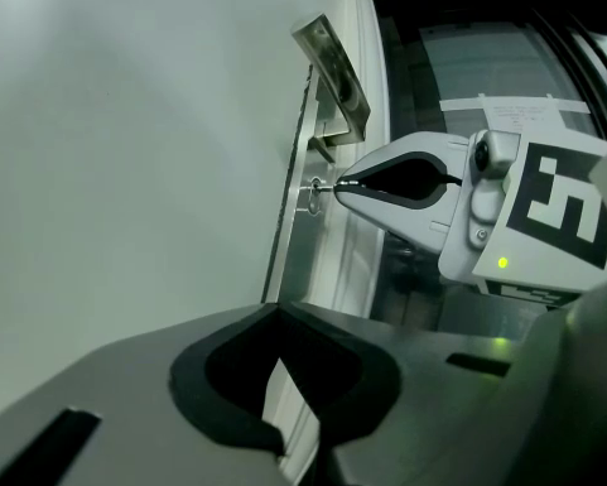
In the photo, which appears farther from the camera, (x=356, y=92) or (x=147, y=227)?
(x=356, y=92)

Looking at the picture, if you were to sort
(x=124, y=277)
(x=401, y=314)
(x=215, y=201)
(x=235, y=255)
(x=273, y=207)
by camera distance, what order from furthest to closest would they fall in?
(x=401, y=314), (x=273, y=207), (x=235, y=255), (x=215, y=201), (x=124, y=277)

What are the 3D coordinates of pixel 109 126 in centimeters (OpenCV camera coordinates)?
(-9.1, -5.2, 5.1)

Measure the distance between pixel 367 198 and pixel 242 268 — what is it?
11.6 cm

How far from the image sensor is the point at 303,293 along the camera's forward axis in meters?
0.212

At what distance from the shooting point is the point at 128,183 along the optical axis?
0.067 metres

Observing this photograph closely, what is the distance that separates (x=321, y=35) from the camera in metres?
0.075

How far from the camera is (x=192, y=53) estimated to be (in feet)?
0.233

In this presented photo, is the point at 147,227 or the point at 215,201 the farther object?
the point at 215,201

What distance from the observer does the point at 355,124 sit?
156 mm

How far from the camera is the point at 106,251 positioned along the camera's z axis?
2.54 inches

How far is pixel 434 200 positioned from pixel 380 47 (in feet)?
1.627

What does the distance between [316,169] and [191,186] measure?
13.2 centimetres

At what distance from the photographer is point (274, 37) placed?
12.1 centimetres

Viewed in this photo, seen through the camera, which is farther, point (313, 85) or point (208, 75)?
point (313, 85)

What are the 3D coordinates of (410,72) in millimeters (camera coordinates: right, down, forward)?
(467, -658, 546)

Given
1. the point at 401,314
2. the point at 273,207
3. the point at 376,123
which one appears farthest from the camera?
the point at 401,314

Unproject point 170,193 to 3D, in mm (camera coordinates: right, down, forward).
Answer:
(-74, -26, 88)

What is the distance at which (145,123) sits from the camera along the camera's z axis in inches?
2.58

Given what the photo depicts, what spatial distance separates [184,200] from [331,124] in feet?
0.549

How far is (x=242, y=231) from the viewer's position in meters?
0.140

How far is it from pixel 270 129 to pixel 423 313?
1.982 feet

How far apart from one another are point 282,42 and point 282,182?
154mm
